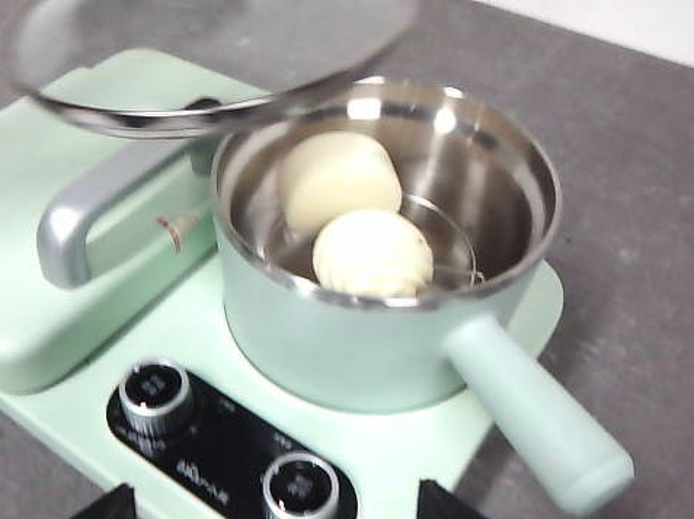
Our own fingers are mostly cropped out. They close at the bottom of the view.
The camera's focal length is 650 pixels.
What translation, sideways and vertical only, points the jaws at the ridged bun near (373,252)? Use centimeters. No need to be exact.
right: 4; up: 0
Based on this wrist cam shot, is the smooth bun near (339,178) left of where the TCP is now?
No.
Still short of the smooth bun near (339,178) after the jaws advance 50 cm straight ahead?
No.
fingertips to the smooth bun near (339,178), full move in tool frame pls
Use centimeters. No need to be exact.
right: 3; up: 3; forward: 23
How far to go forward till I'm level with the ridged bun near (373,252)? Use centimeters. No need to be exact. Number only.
19
